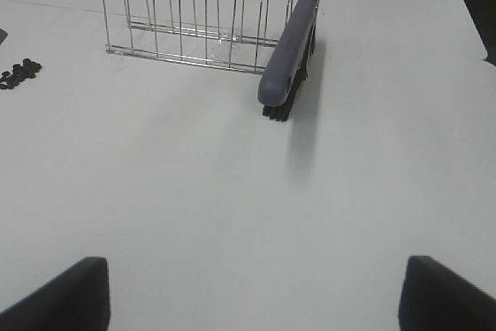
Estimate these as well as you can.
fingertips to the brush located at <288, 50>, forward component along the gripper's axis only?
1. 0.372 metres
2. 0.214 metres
1.
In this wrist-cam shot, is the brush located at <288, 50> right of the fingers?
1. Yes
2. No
1.
